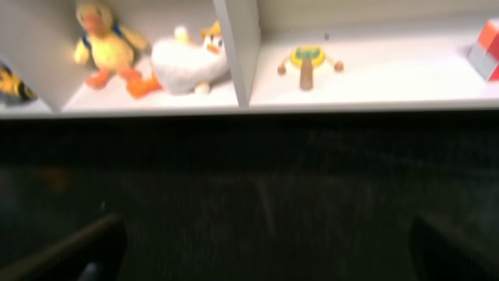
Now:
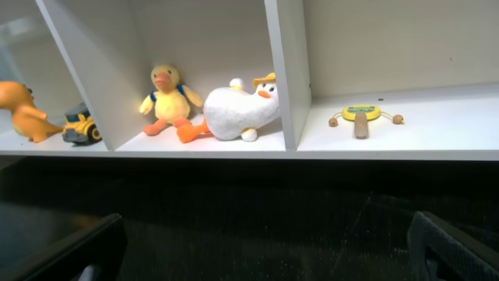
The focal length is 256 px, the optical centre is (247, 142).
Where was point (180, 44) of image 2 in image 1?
out of view
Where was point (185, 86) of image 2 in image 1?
[121, 26]
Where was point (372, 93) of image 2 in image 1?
[319, 28]
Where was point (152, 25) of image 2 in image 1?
out of view
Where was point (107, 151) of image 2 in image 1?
[51, 113]
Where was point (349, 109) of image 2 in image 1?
[297, 54]
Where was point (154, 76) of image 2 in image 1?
[82, 17]
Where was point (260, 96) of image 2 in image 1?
[209, 51]
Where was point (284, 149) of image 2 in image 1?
[237, 104]
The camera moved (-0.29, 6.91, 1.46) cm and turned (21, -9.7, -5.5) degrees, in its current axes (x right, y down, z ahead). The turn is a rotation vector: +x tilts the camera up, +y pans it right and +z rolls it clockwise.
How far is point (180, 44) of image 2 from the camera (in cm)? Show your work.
Same point in image 1: out of view, so can't triangulate
Depth ≈ 47.8 cm
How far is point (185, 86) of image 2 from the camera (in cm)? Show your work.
Same point in image 1: (121, 26)
Lens distortion: small
Without the rotation = (121, 26) rotated by (-21, 9.7, 5.5) degrees = (186, 123)
Disparity in y = 123 - 86 = 37 px
Pixels from centre = 123 - 142 = -19 px
Depth = (focal length * move down - pixels from centre * move ahead) / disparity = (256 * 6.91 - (-19) * 1.46) / 37 = (1768.96 - (-27.74)) / 37 = 1796.7 / 37 = 48.6 cm
